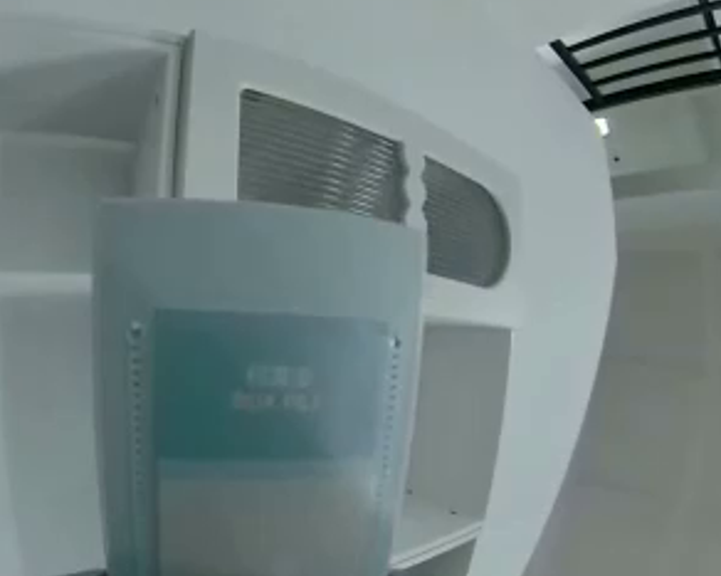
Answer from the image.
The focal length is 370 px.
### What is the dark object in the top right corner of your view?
A black slatted grille or rack

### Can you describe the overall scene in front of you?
A translucent bluish-grey case with a teal label is in the foreground, in front of white furniture with open compartments and ribbed panels. A dark slatted grille shows at the upper right, and the surroundings are mostly pale and plain.

### Pick the farther one: the surface at <529, 433> or the surface at <35, 535>. Answer in JSON.
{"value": "surface at <529, 433>"}

### Which has the larger distance to the camera, the surface at <58, 226> or the surface at <159, 557>? Answer in JSON.
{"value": "surface at <58, 226>"}

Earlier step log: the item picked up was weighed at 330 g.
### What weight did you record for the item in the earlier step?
330 g

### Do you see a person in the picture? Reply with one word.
No

### What's the camera's distance to the point at <258, 508>? Give it in mm. Answer in JSON.
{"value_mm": 56}

